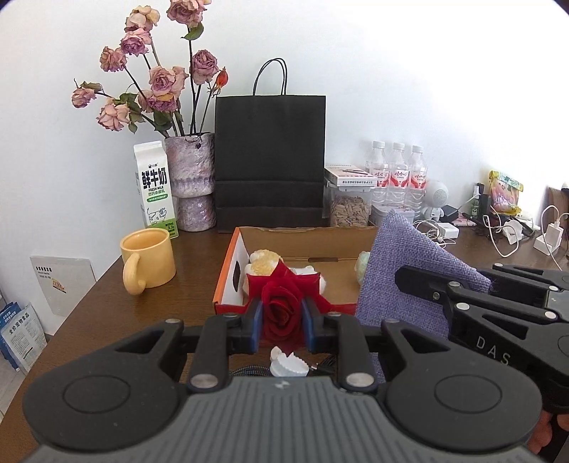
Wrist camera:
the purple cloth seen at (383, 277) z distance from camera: 19.0 cm
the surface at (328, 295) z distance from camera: 41.2 cm
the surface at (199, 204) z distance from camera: 62.7 cm
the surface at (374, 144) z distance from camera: 64.8 cm
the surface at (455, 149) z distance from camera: 67.2 cm
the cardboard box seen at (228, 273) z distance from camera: 34.7 cm
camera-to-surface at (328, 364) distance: 27.1 cm
